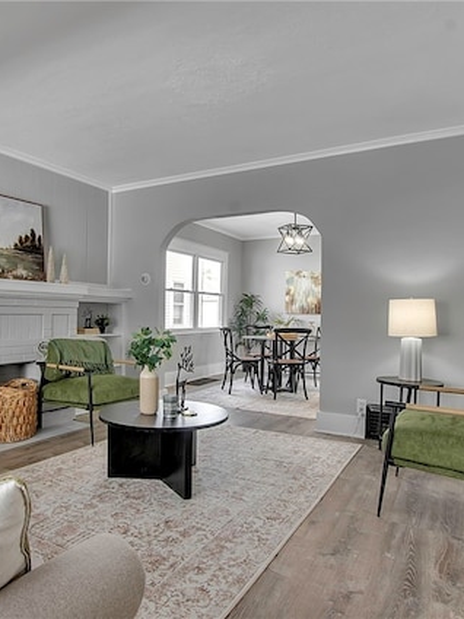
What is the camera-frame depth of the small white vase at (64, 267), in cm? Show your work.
Edge pixels: (64, 254), (64, 283)
Physical size across the view ≈ 31.3 cm
Size in pixels = 283 - 254 = 29 px
Focal length ≈ 480 px
Depth = focal length × physical size / size in pixels = 480 × 31.3 / 29 = 518.1 cm
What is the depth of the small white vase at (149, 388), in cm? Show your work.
Edge pixels: (148, 367), (148, 415)
Physical size across the view ≈ 32.3 cm
Size in pixels = 415 - 367 = 48 px
Depth = focal length × physical size / size in pixels = 480 × 32.3 / 48 = 323.0 cm
